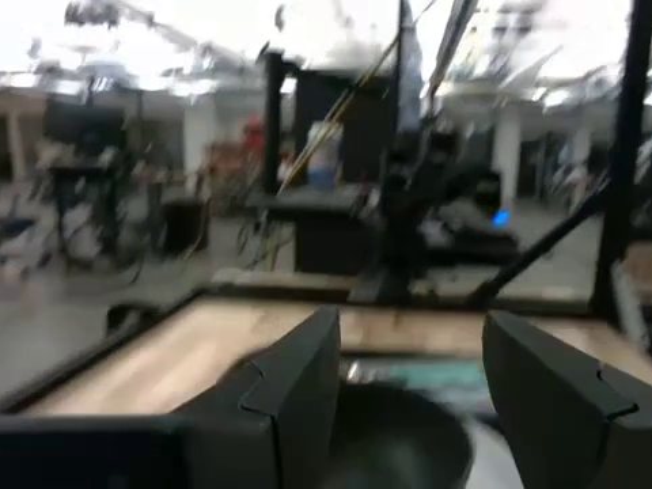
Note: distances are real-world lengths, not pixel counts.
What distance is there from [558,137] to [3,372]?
4493mm

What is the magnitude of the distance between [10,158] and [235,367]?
4.704m

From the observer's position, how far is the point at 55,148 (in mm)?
3905

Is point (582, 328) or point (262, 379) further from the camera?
point (582, 328)

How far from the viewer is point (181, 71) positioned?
431.4cm

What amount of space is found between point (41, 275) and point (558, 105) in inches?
189.88

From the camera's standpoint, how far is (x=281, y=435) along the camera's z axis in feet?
0.201

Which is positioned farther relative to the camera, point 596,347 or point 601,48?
point 601,48

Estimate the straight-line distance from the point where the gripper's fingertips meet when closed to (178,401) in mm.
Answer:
423

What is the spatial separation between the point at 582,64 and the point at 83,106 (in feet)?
14.516

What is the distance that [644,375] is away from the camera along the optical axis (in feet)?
1.533

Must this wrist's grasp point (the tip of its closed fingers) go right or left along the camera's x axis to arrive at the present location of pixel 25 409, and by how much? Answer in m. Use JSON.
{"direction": "left", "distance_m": 0.319}

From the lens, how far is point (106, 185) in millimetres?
4130

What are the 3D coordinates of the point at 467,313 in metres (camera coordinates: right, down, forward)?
(0.217, 0.105, 0.653)

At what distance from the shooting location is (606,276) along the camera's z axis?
68.3 cm

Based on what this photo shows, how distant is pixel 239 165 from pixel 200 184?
1.465 ft

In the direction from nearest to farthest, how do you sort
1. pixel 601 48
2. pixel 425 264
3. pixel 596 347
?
1. pixel 596 347
2. pixel 425 264
3. pixel 601 48

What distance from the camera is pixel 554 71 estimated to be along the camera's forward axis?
3846mm

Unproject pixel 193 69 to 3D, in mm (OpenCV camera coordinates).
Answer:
(-1243, -1655, 4318)

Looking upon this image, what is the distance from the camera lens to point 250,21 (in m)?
4.077

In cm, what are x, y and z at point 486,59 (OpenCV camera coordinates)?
(148.1, -170.9, 391.6)

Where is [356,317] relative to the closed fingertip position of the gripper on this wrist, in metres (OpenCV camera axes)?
(0.025, 0.088, 0.548)

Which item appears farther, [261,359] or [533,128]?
[533,128]

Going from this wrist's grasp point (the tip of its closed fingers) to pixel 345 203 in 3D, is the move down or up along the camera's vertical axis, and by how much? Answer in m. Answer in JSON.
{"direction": "up", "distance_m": 0.133}

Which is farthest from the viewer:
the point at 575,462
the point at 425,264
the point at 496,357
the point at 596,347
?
the point at 425,264

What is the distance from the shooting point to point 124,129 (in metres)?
4.203

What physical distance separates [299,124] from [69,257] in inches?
140.11
